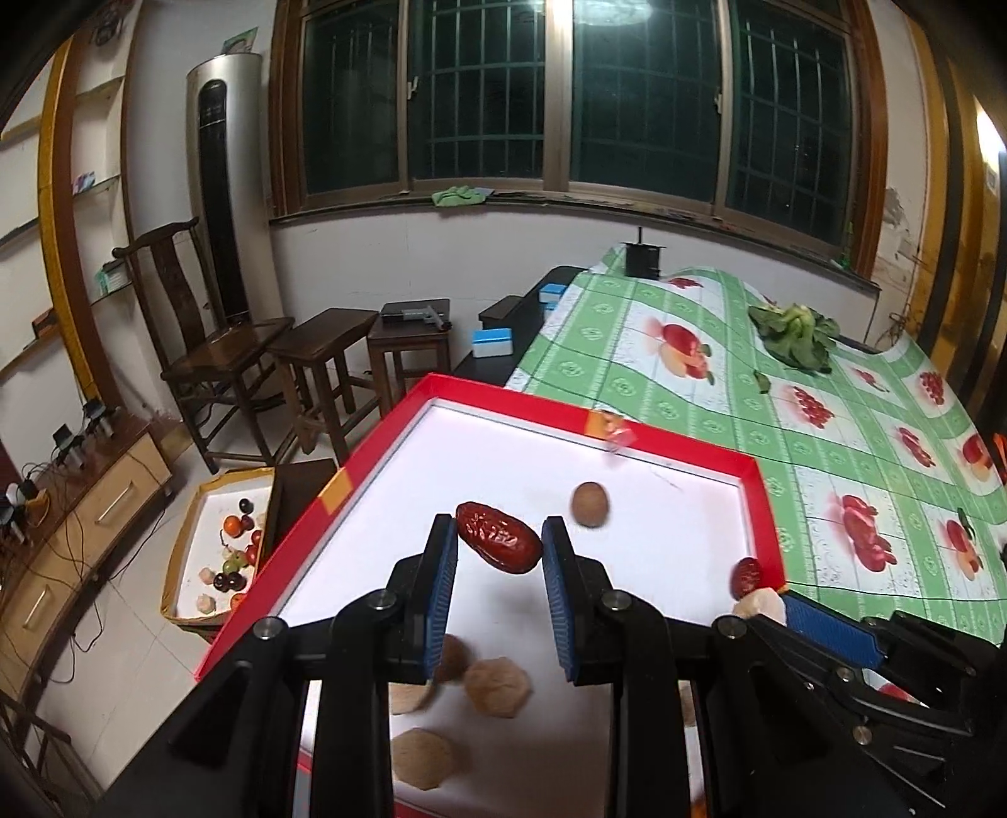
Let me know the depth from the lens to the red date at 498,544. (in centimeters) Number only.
11.9
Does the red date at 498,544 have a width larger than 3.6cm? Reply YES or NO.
NO
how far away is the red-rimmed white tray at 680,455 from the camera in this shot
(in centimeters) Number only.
25.6
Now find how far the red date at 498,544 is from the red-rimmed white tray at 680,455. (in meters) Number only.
0.190
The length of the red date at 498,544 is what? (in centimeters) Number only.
3.2
